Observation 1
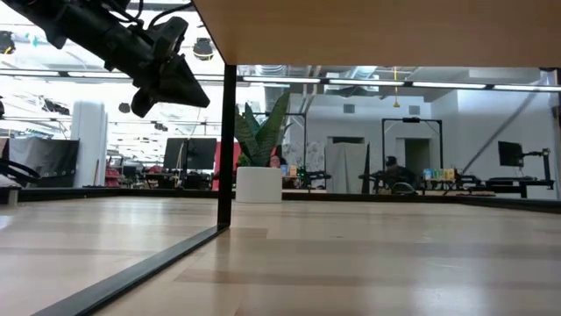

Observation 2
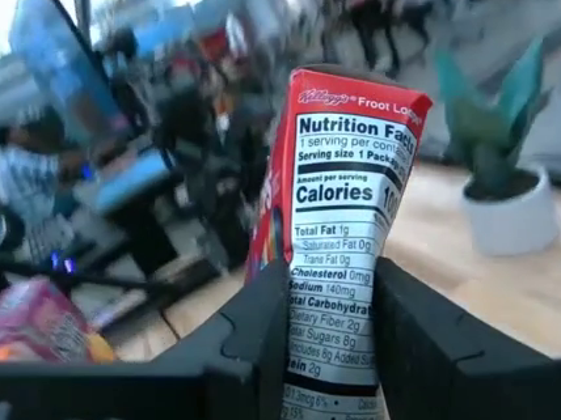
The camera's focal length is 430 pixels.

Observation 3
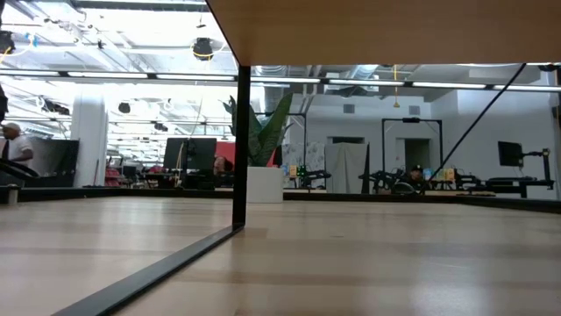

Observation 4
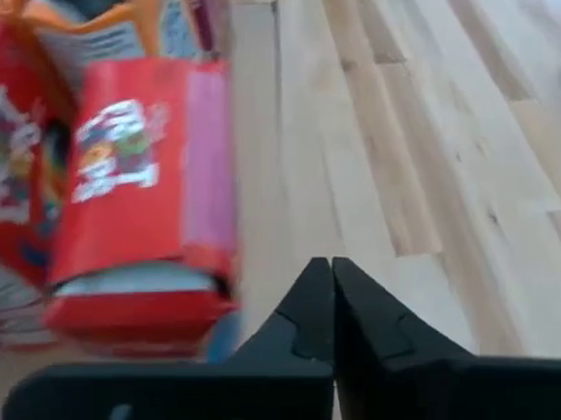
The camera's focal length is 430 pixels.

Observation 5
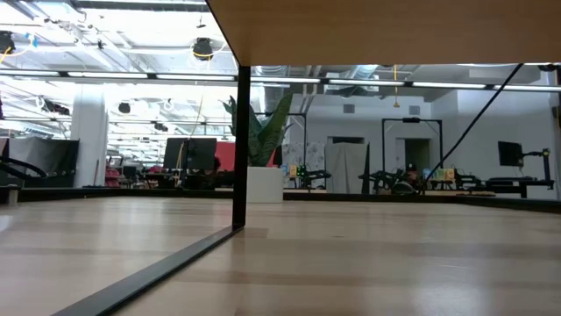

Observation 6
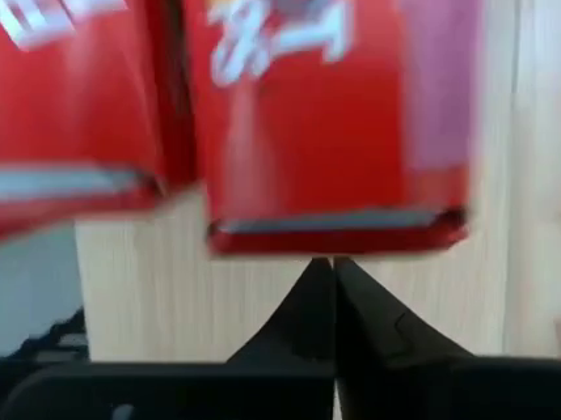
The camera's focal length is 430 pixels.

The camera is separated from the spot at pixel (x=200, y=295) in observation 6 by 12 inches.
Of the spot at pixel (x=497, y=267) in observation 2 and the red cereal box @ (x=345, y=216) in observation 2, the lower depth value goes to the red cereal box @ (x=345, y=216) in observation 2.
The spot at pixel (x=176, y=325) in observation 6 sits 12 inches from the camera.
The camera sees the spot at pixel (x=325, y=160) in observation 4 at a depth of 17 inches.
